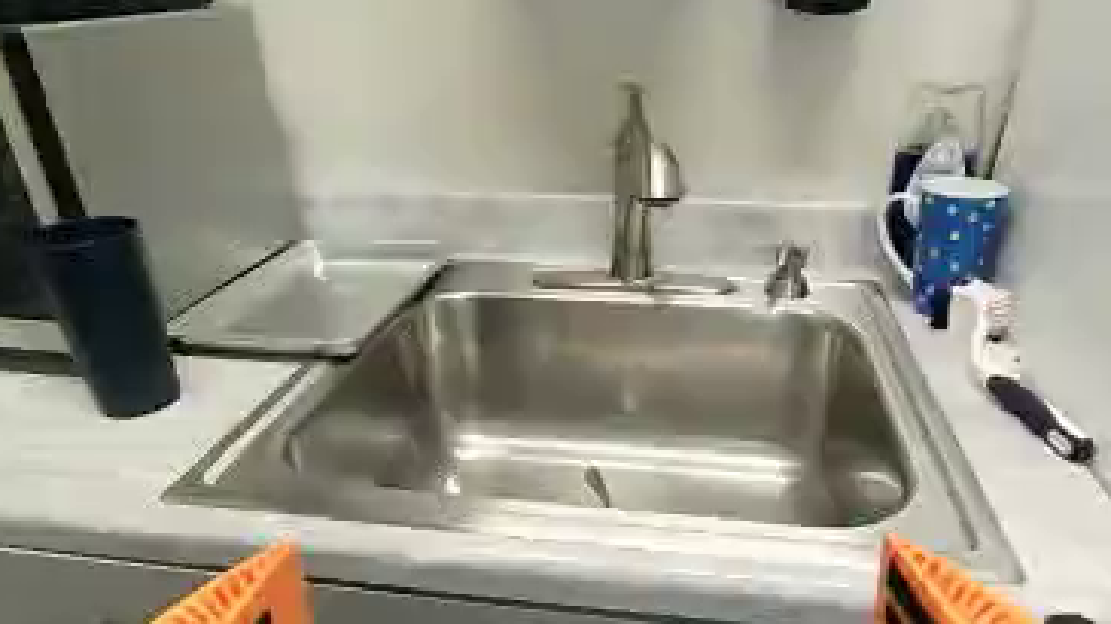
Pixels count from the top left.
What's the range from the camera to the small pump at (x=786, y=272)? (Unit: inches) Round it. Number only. 34
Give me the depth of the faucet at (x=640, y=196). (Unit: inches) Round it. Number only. 32
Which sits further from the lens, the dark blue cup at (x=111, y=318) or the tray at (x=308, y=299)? tray
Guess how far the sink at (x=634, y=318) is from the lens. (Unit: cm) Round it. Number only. 89
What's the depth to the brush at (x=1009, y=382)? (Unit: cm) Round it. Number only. 64
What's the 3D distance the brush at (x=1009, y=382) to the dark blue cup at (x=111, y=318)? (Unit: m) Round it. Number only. 0.79
